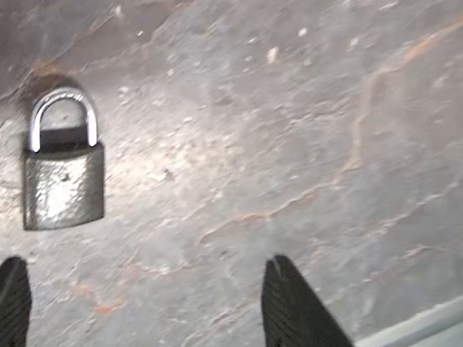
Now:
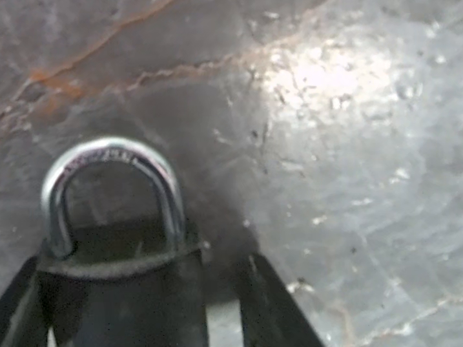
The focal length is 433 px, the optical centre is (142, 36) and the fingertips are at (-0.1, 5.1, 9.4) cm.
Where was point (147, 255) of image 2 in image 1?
[79, 149]
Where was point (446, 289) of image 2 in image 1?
[232, 167]
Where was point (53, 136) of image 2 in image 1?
[41, 95]
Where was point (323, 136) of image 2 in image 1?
[167, 88]
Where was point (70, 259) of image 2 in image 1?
[39, 152]
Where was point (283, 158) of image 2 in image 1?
[151, 100]
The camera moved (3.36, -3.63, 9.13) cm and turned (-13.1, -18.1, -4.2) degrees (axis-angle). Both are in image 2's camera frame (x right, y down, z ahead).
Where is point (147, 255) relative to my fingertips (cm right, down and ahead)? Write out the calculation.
Match in image 1: (79, 149)
Lens distortion: small
With the camera's turn undone = (79, 149) rotated by (13.1, 18.1, 4.2) degrees = (213, 47)
Disparity in y = 47 - 255 = -208 px
Pixels from centre = 47 - 36 = 11 px
Depth = (focal length * move down - pixels from centre * move ahead) / disparity = (433 * (-3.63) - 11 * 9.13) / (-208) = (-1571.79 - 100.43) / (-208) = -1672.22 / (-208) = 8.0 cm
Right of the camera: about 0.1 cm
Down from the camera: about 3.8 cm
Offset = (right, down, depth) - fingertips = (0.1, 3.8, 8.0) - (-0.1, 5.1, 9.4) = (0.2, -1.3, -1.4) cm
Between the fingers? maybe
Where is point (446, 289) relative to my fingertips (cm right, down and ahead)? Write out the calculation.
Match in image 1: (232, 167)
Lens distortion: small
With the camera's turn undone = (232, 167) rotated by (13.1, 18.1, 4.2) degrees = (375, 85)
Disparity in y = 85 - 289 = -204 px
Pixels from centre = 85 - 36 = 49 px
Depth = (focal length * move down - pixels from centre * move ahead) / disparity = (433 * (-3.63) - 49 * 9.13) / (-204) = (-1571.79 - 447.37) / (-204) = -2019.16 / (-204) = 9.9 cm
Right of the camera: about 6.9 cm
Down from the camera: about 5.4 cm
Offset = (right, down, depth) - fingertips = (6.9, 5.4, 9.9) - (-0.1, 5.1, 9.4) = (7.0, 0.3, 0.5) cm
Between the fingers? no
